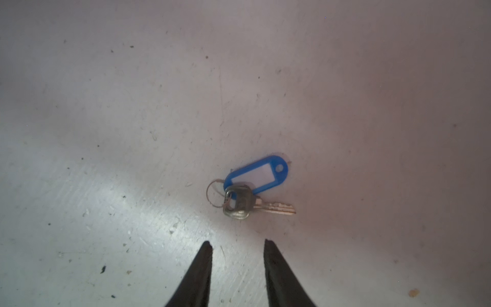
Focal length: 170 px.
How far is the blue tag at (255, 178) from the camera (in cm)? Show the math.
Real size: about 2.1 cm
Edge pixels: (250, 164), (261, 191)
Size in the image = sqrt((261 - 250)^2 + (191 - 164)^2) = 29 px
Depth = focal length * real size / size in the image = 170 * 2.1 / 29 = 12.3 cm
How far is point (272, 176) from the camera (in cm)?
12.7
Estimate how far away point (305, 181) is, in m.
0.13
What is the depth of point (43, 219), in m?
0.13
